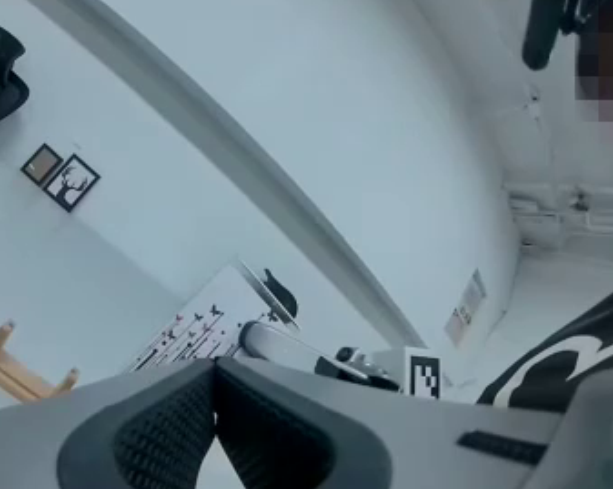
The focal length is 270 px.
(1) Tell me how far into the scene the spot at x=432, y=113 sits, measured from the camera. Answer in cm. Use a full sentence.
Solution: The distance from the camera to the spot at x=432, y=113 is 152.2 cm.
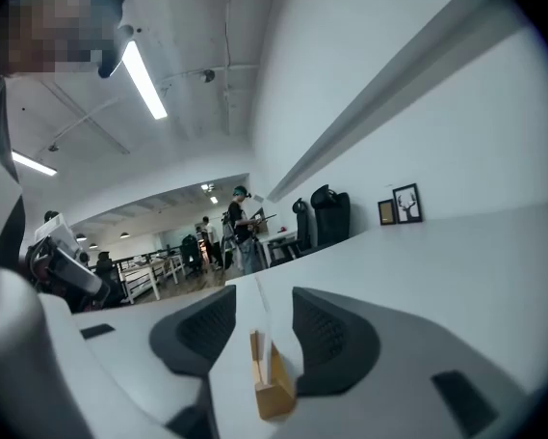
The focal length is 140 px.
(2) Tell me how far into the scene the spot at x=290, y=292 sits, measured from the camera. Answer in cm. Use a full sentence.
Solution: The distance from the camera to the spot at x=290, y=292 is 39.6 cm.
